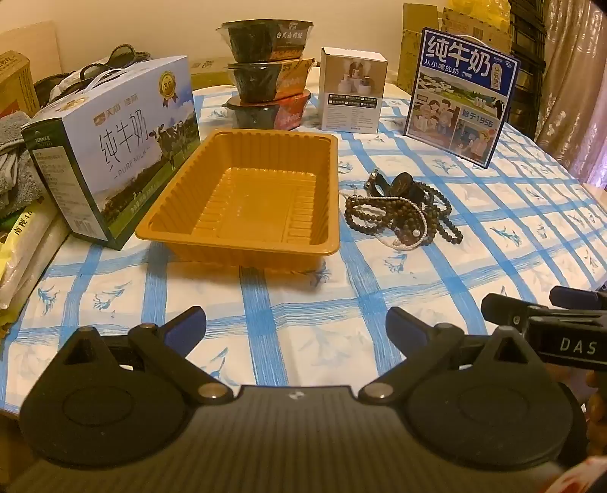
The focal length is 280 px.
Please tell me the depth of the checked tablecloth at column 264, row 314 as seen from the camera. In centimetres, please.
26.9 cm.
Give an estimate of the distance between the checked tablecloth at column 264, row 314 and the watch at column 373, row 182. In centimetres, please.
26.9 cm.
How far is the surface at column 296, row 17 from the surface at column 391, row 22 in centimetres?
48.5 cm.
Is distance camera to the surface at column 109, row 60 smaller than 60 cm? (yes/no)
No.
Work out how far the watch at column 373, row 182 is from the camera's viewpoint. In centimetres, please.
42.1 cm.
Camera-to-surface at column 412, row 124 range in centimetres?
58.8 cm.
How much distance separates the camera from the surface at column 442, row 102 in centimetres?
51.4 cm.
